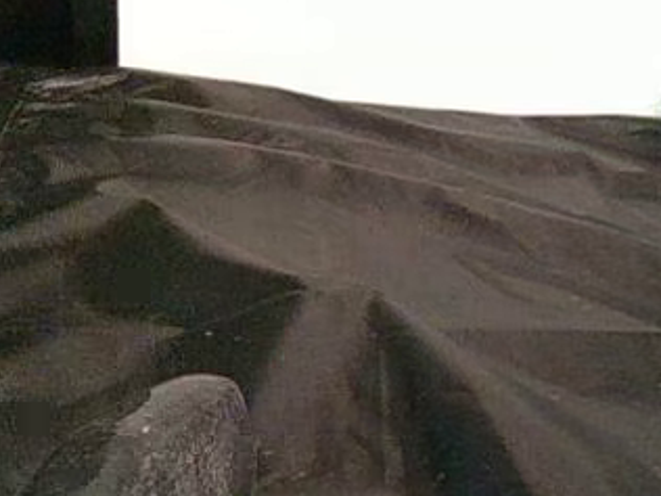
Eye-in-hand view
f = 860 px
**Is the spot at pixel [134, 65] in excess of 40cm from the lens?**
yes

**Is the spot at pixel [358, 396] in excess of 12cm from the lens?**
yes

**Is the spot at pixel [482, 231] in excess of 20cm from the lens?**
yes

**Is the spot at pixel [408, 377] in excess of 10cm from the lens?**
yes

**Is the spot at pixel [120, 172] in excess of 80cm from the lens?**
no

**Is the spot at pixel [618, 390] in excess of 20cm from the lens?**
yes

